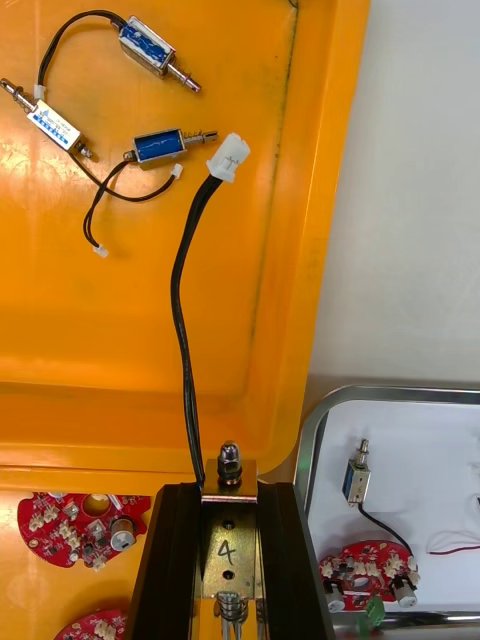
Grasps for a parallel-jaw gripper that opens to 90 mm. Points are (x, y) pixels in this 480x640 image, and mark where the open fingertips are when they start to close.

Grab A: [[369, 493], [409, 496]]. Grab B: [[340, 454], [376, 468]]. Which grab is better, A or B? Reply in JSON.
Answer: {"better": "B", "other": "misses"}

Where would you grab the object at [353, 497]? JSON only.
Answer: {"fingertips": [[333, 470], [374, 473]]}

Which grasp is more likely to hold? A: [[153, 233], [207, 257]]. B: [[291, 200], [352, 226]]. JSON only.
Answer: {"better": "A", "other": "misses"}

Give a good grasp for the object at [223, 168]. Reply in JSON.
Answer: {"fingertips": [[154, 218], [222, 244]]}

